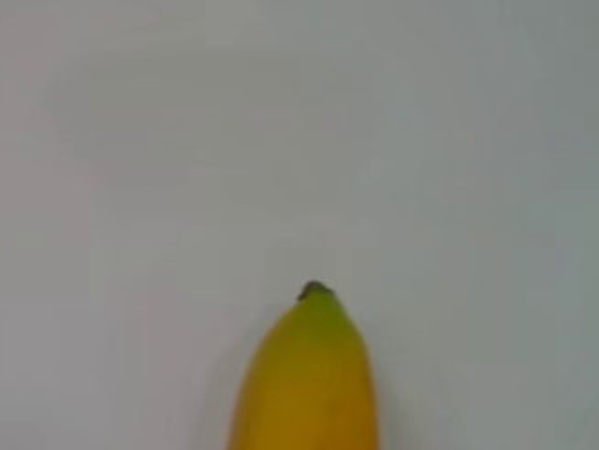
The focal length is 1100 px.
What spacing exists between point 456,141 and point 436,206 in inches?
1.17

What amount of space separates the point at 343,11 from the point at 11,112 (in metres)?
0.124

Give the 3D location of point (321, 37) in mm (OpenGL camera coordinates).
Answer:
(8, 66, -386)

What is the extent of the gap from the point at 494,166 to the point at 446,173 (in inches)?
0.63

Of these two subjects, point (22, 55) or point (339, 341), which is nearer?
point (339, 341)

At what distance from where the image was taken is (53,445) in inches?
11.05

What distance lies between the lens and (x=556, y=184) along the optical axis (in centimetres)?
35.6

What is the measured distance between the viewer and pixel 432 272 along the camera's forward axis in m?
0.329

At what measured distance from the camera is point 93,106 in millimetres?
355

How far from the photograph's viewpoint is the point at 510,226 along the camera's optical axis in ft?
1.126

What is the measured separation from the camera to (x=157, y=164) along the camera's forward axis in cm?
34.3

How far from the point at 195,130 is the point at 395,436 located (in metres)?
0.120

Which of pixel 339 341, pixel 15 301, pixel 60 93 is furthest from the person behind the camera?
pixel 60 93

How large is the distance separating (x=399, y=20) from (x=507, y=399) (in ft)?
0.498

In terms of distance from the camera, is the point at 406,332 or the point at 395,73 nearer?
the point at 406,332

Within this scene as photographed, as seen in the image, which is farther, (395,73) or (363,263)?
(395,73)

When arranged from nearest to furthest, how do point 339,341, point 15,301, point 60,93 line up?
point 339,341 → point 15,301 → point 60,93

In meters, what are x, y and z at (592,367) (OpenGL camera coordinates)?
(0.081, -0.039, -0.314)

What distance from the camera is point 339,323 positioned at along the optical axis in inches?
10.50

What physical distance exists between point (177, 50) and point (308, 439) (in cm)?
17.8

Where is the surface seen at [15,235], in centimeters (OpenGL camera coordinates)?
(-8.4, -0.3, -32.0)

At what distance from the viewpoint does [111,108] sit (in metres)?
0.355

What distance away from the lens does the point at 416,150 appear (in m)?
0.358
